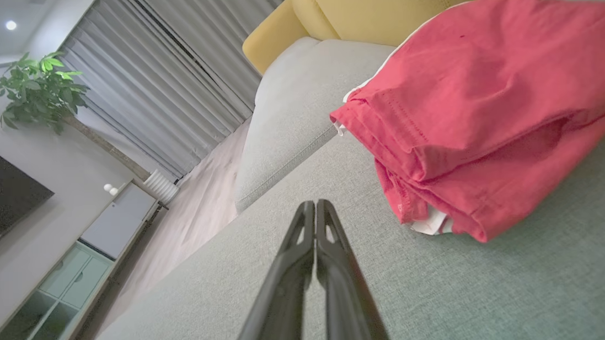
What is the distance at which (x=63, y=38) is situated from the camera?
3.166 meters

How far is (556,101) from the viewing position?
0.133 metres

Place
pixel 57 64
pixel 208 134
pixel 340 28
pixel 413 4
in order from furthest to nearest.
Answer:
pixel 208 134, pixel 57 64, pixel 340 28, pixel 413 4

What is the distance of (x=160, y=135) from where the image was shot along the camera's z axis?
3.758 m

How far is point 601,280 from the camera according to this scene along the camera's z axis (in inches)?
4.23

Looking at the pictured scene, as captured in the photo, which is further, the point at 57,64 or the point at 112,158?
the point at 112,158

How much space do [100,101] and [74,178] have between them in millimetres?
1275

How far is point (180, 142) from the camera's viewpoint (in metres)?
3.816

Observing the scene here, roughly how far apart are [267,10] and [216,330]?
3.607m

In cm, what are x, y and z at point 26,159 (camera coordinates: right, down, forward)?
(-250.3, -9.7, 245.9)

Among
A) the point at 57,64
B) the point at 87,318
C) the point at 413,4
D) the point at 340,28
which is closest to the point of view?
the point at 413,4

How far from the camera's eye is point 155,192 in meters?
3.022

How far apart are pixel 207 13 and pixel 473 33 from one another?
3655 mm

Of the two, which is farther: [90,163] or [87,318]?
[90,163]

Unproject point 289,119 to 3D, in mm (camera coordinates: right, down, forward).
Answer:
(-33, -125, 691)

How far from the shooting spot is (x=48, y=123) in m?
2.779

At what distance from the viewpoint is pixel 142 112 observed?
3.619 m

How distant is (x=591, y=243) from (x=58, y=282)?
8.184 feet

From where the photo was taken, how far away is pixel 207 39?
10.923 ft

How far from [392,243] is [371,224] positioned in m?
0.029

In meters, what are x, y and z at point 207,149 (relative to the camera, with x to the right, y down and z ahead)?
(-1.328, -0.282, 3.892)

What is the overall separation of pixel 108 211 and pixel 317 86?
248.3cm

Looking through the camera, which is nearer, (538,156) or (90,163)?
(538,156)
